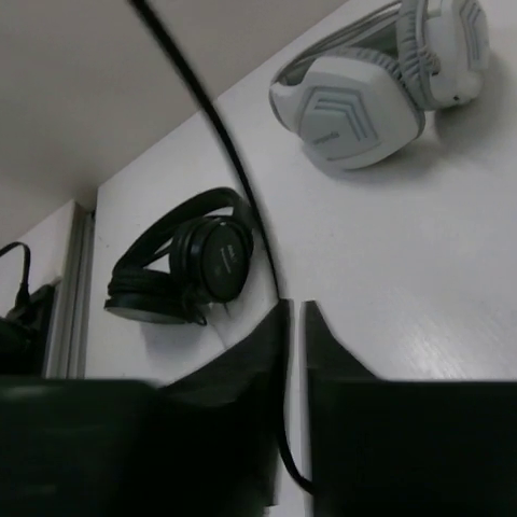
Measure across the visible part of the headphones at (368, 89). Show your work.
True size ~ 16.6 cm
Opposite edges: (295, 132), (486, 22)
Size in the image = sqrt((486 - 295)**2 + (132 - 22)**2) = 220 px
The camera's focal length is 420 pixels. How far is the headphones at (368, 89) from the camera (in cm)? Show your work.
Depth = focal length * true size / size in the image = 420 * 16.6 / 220 = 31.7 cm
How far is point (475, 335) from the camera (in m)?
0.235
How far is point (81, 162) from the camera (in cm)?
63.1
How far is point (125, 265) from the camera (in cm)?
42.0
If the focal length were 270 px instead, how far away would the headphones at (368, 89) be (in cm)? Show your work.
Depth = focal length * true size / size in the image = 270 * 16.6 / 220 = 20.4 cm
